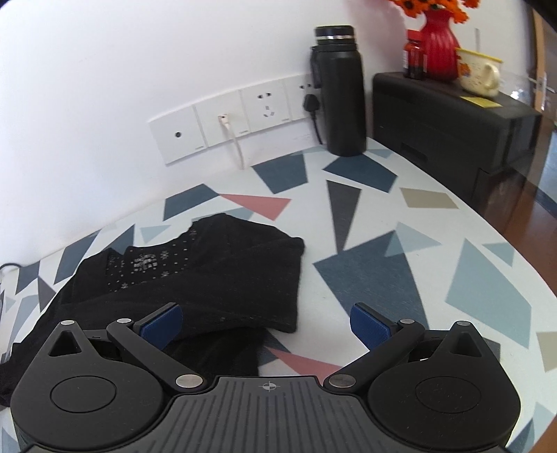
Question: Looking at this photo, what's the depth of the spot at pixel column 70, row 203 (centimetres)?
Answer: About 40.8 centimetres.

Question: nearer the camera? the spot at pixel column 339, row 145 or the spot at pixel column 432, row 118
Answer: The spot at pixel column 432, row 118.

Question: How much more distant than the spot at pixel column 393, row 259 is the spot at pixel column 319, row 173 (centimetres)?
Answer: About 15.4 centimetres.

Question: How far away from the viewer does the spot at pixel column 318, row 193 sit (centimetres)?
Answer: About 38.8 centimetres.

